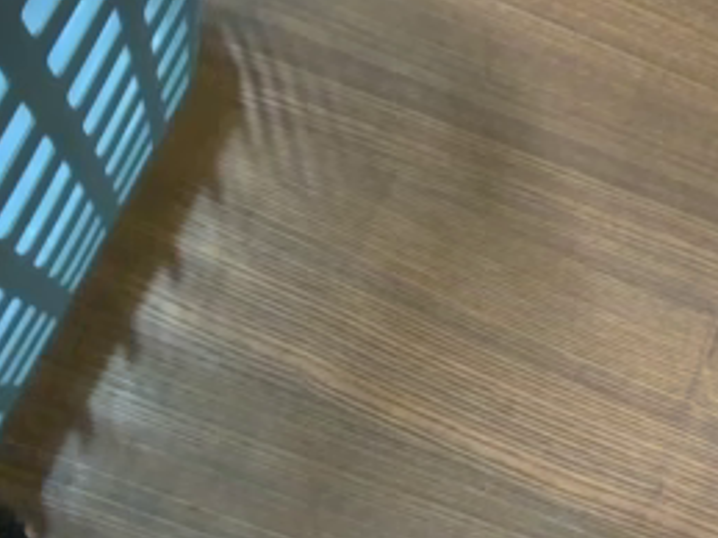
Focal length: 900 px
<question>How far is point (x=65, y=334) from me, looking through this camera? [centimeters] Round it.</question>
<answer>38 centimeters, roughly.</answer>
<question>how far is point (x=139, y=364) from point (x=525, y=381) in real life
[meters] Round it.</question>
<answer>Straight line: 0.16 meters.</answer>
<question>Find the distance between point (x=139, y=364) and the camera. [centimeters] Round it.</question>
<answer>Roughly 38 centimeters.</answer>
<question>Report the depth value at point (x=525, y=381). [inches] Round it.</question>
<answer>I'd say 15 inches.</answer>
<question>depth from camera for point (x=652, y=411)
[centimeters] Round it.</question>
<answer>Its depth is about 39 centimeters.</answer>
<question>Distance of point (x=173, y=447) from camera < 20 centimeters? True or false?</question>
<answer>False.</answer>
